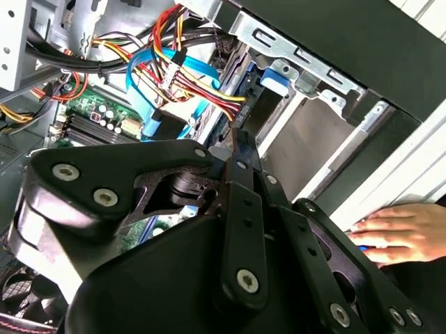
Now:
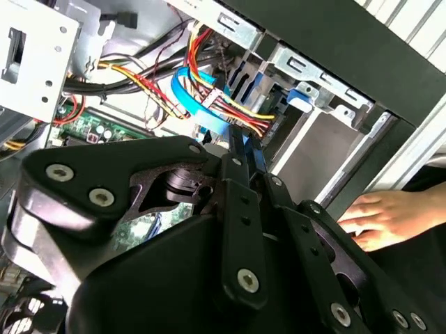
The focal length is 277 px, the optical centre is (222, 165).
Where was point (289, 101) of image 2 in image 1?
[262, 82]
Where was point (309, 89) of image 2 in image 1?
[286, 69]
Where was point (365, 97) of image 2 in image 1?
[353, 81]
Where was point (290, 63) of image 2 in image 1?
[256, 35]
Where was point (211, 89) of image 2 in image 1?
[168, 63]
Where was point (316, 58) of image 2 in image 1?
[285, 30]
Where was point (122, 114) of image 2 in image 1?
[124, 94]
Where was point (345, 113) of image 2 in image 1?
[334, 100]
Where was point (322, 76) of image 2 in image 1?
[296, 52]
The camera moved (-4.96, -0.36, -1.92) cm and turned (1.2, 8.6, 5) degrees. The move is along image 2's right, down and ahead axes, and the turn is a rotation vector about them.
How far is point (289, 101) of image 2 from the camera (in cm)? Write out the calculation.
Same point in image 1: (262, 82)
Lens distortion: small
Corrected for the turn = (262, 82) rotated by (-1.2, -8.6, -5) degrees = (213, 88)
Disparity in x = 213 − 289 = -76 px
Pixels from centre = 213 − 222 = -9 px
Depth = (focal length × move right − pixels from centre × move ahead) / disparity = (277 × (-4.96) − (-9) × (-1.92)) / (-76) = (-1373.92 − 17.28) / (-76) = -1391.2 / (-76) = 18.3 cm
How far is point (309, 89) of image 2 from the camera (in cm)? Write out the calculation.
Same point in image 1: (286, 69)
Lens distortion: small
Corrected for the turn = (286, 69) rotated by (-1.2, -8.6, -5) degrees = (235, 74)
Disparity in x = 235 − 309 = -74 px
Pixels from centre = 235 − 222 = 13 px
Depth = (focal length × move right − pixels from centre × move ahead) / disparity = (277 × (-4.96) − 13 × (-1.92)) / (-74) = (-1373.92 − (-24.96)) / (-74) = -1348.96 / (-74) = 18.2 cm
